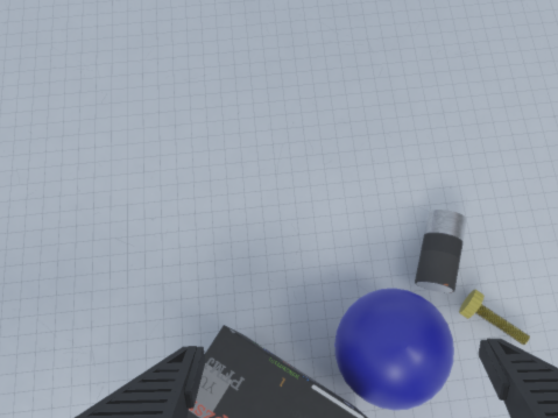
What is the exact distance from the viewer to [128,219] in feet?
1.14

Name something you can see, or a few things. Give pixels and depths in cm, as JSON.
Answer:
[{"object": "bolt", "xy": [492, 317], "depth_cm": 29.9}, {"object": "box", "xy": [260, 403], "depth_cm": 23.5}, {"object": "battery", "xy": [440, 250], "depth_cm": 30.2}, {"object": "ball", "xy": [394, 348], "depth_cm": 24.5}]

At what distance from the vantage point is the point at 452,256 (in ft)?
0.99

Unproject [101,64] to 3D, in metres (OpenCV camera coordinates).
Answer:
(-0.138, -0.113, 0.389)

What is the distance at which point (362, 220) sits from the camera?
1.108 feet

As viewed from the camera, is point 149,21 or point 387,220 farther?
point 149,21

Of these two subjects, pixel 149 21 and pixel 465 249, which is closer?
pixel 465 249

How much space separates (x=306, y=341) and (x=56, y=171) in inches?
8.60

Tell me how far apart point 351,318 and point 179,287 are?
12.5 cm

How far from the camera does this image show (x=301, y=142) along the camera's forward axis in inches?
14.14

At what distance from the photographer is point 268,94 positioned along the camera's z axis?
1.224 ft

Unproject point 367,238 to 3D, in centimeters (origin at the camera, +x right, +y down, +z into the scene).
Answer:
(6.2, 2.0, 33.4)

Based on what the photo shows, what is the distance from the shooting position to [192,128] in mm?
368

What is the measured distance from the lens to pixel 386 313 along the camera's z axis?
255 millimetres

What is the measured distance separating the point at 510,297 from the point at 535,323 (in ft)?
0.07

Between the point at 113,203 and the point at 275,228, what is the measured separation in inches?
4.62

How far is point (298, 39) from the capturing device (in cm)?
38.7
